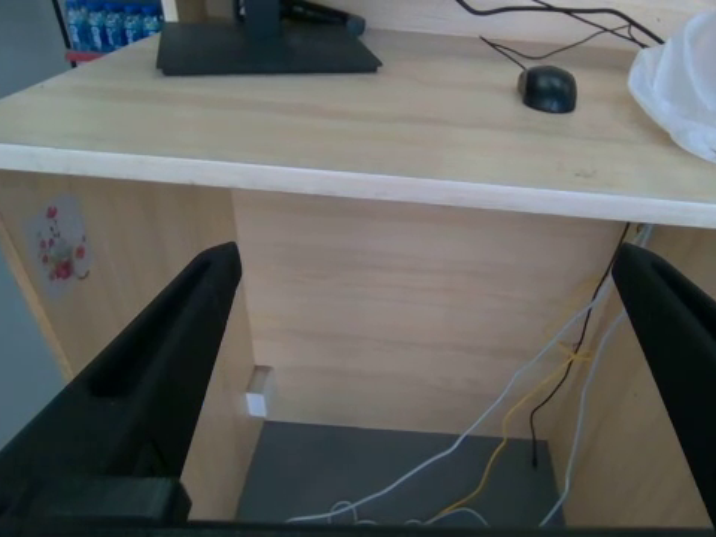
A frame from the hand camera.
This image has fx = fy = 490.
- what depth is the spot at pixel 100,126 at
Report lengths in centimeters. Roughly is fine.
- 39cm
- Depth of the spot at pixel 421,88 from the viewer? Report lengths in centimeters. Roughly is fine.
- 48cm
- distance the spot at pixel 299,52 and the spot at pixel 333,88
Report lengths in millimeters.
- 88mm
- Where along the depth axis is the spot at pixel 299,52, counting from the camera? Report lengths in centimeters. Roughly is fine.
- 53cm
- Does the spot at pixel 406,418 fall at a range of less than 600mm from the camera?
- no
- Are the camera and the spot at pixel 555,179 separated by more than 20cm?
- yes
